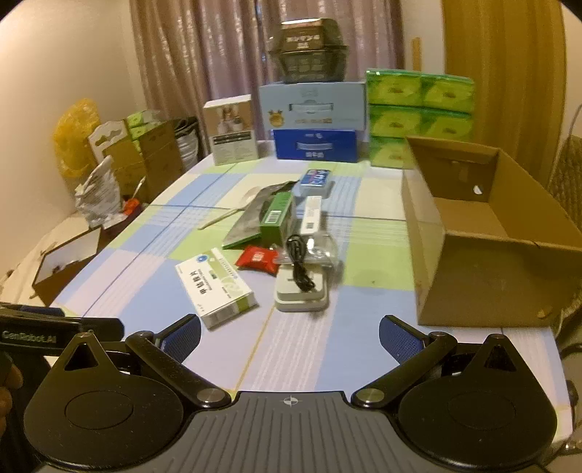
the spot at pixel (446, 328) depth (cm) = 27
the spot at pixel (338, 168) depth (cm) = 65
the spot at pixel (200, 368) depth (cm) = 27
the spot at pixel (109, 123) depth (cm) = 126
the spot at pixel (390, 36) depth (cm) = 107
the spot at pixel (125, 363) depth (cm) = 7
